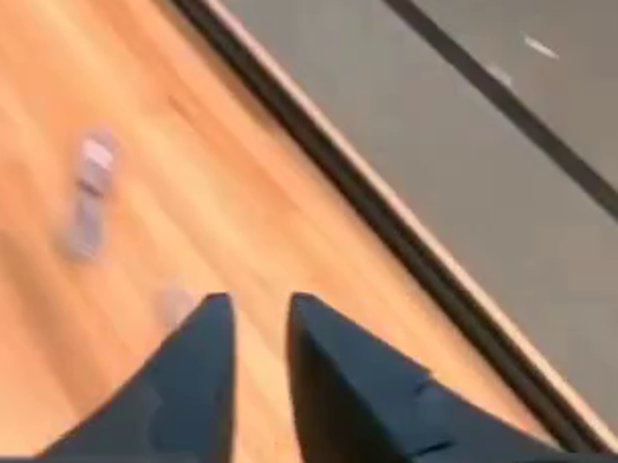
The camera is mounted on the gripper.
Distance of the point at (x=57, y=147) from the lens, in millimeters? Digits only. 542
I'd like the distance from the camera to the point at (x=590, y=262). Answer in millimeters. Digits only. 1762
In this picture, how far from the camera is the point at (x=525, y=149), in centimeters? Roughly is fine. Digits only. 189
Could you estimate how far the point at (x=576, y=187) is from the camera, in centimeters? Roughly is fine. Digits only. 186
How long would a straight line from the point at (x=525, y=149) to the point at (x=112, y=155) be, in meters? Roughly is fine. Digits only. 1.54
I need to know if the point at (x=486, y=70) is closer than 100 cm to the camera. no
